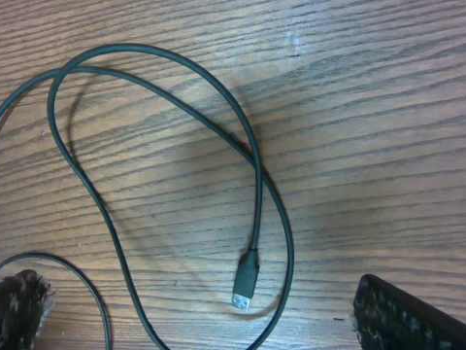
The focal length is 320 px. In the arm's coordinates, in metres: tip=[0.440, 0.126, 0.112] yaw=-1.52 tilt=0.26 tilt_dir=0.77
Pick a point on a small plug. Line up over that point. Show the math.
Small plug: at (247, 276)
Where the gripper would land: (235, 186)
Offset right in the image ≈ 0.009 m
Offset up in the image ≈ -0.062 m
Image right, in the arm's axes = (cos(yaw), sin(yaw)) = (cos(-1.52), sin(-1.52)) = (0.051, -0.999)
Image up, in the arm's axes = (-sin(yaw), cos(yaw)) = (0.999, 0.051)
Move = offset right * image right + offset up * image up = 0.009 * (0.051, -0.999) + (-0.062) * (0.999, 0.051) = (-0.061, -0.012) m
Target = tip + move = (0.440, 0.126) + (-0.061, -0.012) = (0.379, 0.114) m
Distance to move = sqrt((-0.061)^2 + (-0.012)^2) = 0.062 m
Lined up to begin with (within 0.02 m)? 0.062 >= 0.02, so no
